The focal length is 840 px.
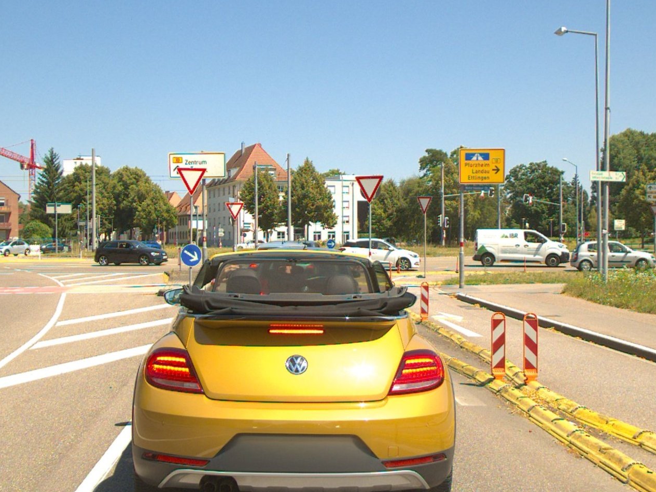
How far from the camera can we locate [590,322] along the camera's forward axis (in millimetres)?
15078

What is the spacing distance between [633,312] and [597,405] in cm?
914

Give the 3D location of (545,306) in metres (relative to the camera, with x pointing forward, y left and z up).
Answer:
(18.68, -4.81, -1.28)

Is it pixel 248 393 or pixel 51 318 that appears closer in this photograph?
pixel 248 393

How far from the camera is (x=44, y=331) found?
1462 centimetres

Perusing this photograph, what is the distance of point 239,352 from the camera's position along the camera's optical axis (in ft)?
14.0

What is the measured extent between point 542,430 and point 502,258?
37535mm

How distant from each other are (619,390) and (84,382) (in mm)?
5788

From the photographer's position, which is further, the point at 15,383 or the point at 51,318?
the point at 51,318

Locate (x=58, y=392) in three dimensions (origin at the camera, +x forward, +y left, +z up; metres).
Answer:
(8.49, 2.76, -1.43)

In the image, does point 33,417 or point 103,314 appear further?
point 103,314

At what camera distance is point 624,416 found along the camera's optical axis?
7587 millimetres

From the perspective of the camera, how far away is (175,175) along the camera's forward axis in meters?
26.8

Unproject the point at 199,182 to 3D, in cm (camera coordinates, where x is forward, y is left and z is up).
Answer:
(2292, 355, 167)

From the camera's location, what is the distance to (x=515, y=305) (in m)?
19.3

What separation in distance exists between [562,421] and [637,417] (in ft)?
3.30

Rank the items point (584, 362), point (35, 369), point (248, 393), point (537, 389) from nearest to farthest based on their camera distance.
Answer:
point (248, 393)
point (537, 389)
point (35, 369)
point (584, 362)

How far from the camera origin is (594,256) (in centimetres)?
3890

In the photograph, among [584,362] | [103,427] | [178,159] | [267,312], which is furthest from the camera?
[178,159]

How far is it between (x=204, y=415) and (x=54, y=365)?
7059 mm

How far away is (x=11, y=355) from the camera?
37.4 ft

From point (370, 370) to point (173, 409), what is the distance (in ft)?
3.30

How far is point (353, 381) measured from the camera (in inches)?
165
